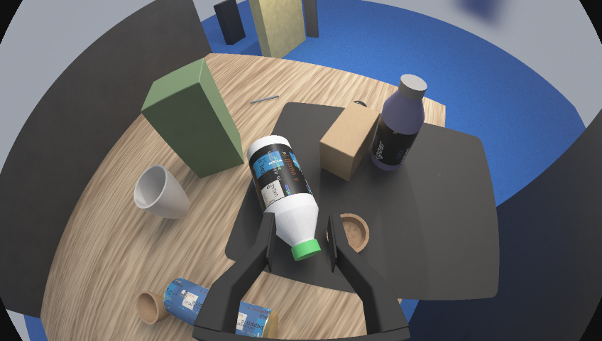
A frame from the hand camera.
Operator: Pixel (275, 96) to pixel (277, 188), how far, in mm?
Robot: 241 millimetres
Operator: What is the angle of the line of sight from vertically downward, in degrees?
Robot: 31 degrees
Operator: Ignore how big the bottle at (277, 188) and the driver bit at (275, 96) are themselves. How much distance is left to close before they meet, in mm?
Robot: 153 millimetres
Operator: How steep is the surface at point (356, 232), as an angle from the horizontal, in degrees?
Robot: 1 degree
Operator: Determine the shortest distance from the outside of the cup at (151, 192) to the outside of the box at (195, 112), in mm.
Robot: 26 millimetres
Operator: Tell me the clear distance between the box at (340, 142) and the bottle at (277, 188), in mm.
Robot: 31 millimetres
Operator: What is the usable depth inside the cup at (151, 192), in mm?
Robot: 73 millimetres
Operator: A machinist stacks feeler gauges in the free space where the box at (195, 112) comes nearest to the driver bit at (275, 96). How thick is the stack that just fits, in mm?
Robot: 81 millimetres
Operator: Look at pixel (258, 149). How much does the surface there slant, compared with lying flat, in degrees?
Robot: 19 degrees
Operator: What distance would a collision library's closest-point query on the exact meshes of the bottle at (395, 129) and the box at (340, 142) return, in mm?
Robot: 6 millimetres
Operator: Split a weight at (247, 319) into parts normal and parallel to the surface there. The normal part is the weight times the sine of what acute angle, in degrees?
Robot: 59 degrees
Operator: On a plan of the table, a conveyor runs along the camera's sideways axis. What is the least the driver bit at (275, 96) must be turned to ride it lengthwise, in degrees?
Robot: 10 degrees
